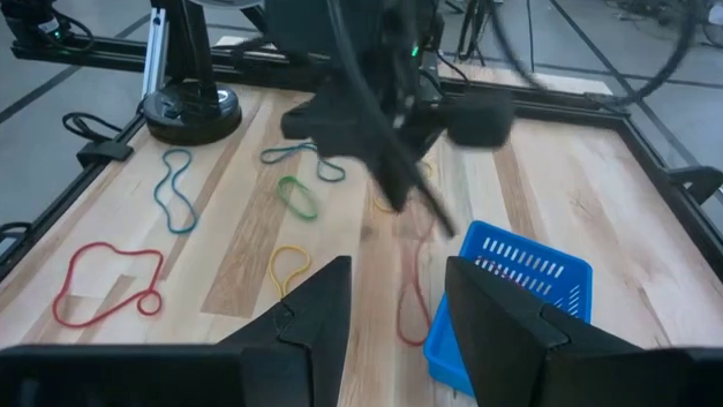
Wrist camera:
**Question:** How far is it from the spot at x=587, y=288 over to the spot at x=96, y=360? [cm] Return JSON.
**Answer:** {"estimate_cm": 36.1}

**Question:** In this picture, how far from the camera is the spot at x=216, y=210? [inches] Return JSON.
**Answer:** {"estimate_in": 16.6}

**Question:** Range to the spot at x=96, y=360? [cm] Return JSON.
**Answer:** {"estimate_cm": 3.6}

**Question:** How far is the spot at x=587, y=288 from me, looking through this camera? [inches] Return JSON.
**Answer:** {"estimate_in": 12.5}

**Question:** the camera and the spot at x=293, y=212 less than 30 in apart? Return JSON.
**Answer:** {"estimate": true}

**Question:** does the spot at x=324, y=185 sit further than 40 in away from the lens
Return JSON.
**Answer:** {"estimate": false}

